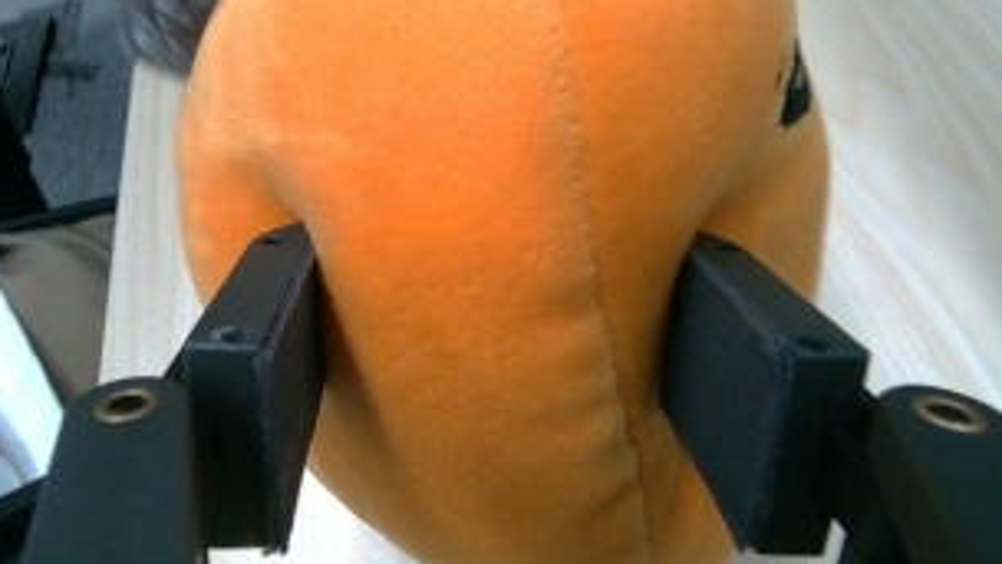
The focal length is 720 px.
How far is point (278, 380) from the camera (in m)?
0.073
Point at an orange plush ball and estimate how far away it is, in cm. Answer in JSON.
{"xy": [492, 61], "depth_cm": 7.7}
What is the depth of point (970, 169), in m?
0.209
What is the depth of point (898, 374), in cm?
17.8
